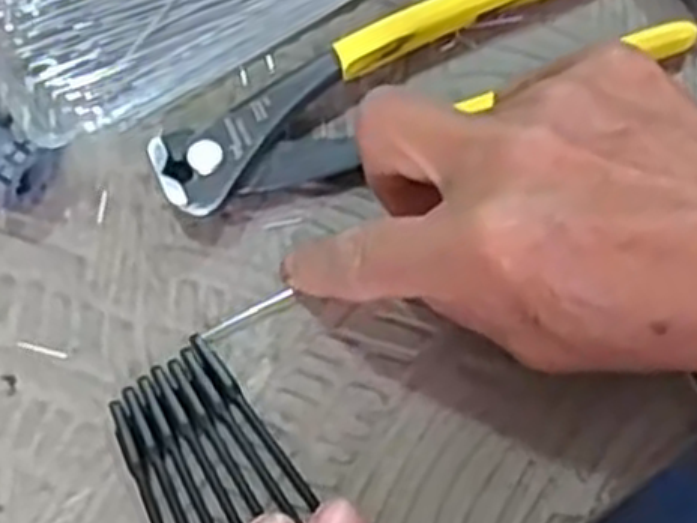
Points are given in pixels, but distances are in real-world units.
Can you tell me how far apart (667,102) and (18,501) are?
0.193 metres

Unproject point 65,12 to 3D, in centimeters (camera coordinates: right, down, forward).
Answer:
(-9.0, -7.9, 34.7)

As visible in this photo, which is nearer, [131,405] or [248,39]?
[131,405]

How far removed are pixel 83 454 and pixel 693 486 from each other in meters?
0.302

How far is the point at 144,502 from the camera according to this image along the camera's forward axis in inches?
11.49

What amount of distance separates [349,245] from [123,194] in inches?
3.36

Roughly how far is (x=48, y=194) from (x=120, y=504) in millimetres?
92

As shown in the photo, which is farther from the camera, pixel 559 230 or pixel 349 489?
pixel 349 489

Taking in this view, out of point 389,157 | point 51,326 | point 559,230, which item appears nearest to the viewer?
point 559,230

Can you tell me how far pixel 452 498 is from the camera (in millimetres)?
293

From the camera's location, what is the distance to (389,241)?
26.1 centimetres

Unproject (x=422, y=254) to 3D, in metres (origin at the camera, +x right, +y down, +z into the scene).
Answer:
(0.017, -0.002, 0.255)

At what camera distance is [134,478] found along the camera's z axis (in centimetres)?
29.4

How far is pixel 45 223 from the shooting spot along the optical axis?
0.322m

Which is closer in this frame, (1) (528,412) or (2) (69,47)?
(1) (528,412)

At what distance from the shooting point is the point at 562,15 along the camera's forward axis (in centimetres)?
34.6

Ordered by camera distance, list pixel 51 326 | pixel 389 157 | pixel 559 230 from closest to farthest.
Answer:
pixel 559 230 < pixel 389 157 < pixel 51 326

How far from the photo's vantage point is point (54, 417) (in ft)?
0.991

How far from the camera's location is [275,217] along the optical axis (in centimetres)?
32.2

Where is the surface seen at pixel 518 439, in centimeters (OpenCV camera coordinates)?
(4.6, 4.8, 29.9)

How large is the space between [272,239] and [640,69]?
0.384ft

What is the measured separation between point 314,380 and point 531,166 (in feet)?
0.313

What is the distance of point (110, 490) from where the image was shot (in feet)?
0.970
